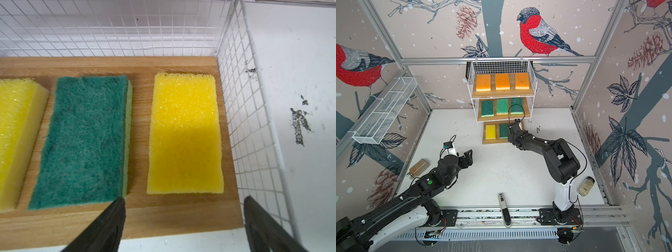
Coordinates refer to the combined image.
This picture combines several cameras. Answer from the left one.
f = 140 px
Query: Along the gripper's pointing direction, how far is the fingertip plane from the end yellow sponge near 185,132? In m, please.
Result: 0.060 m forward.
